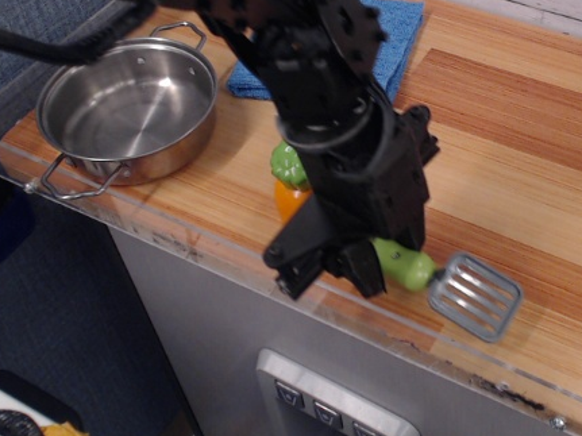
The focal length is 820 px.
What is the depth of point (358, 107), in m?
0.322
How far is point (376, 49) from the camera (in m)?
0.321
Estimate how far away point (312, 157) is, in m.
0.328
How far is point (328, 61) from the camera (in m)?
0.295
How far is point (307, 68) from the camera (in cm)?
29.4
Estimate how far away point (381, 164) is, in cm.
31.0
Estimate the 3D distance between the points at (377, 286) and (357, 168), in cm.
9.7
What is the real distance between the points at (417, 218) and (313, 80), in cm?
11.4
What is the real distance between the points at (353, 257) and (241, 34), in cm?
11.3
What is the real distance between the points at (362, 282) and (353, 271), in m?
0.013
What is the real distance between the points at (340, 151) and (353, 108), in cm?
2.0
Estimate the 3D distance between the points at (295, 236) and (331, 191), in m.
0.025
